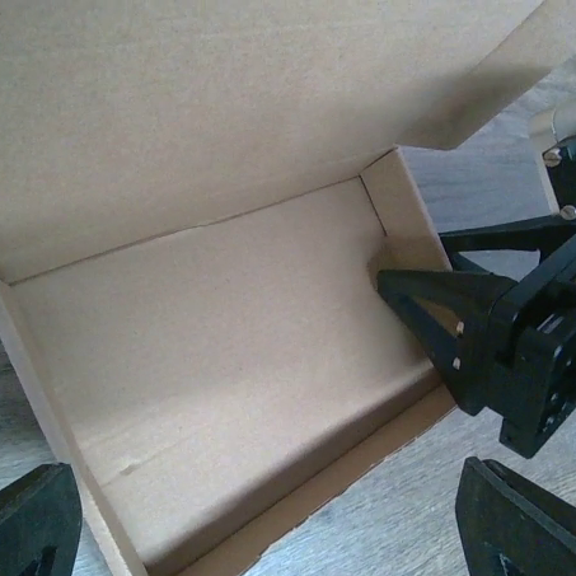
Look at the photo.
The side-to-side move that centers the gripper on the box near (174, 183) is 2.9 cm left.
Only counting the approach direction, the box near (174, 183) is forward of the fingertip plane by 8.6 cm.
